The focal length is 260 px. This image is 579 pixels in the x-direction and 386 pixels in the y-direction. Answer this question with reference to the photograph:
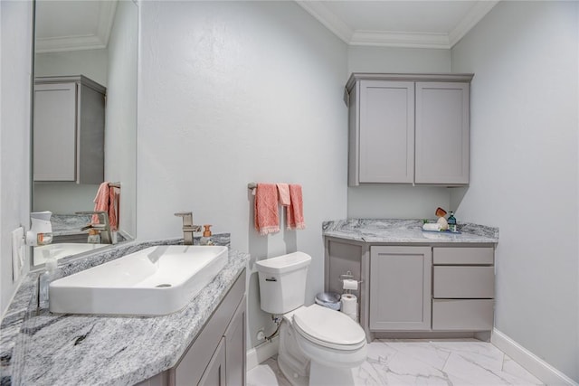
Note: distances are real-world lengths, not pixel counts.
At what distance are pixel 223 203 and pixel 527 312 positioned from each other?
218 cm

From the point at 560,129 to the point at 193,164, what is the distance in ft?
7.35

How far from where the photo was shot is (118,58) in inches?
46.0

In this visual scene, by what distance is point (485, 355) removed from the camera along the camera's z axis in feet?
6.26

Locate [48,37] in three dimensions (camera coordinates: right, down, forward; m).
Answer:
(-0.82, -0.53, 0.88)

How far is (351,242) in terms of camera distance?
2.14 meters

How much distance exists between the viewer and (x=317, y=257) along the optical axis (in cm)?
228

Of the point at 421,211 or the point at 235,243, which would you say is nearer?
the point at 235,243

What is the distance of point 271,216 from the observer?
5.79 ft

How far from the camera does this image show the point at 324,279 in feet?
7.68

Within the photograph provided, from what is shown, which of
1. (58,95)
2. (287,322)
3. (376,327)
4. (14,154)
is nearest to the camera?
(14,154)

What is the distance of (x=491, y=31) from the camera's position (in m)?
2.14

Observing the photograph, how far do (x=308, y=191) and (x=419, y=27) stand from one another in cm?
191

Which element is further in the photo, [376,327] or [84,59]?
[376,327]

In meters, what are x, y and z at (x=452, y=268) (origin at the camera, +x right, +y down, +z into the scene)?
(1.27, 0.58, 2.03)

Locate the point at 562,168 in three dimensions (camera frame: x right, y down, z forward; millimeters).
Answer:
(1654, -148, 1580)

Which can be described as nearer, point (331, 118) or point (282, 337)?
point (282, 337)

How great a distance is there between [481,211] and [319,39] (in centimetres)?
203

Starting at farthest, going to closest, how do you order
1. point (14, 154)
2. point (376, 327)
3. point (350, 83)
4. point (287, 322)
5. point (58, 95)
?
1. point (350, 83)
2. point (376, 327)
3. point (287, 322)
4. point (58, 95)
5. point (14, 154)

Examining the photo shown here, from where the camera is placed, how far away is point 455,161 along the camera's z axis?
7.63ft

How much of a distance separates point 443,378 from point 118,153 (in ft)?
7.53

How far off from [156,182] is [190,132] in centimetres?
34

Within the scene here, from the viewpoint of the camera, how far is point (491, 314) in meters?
2.03
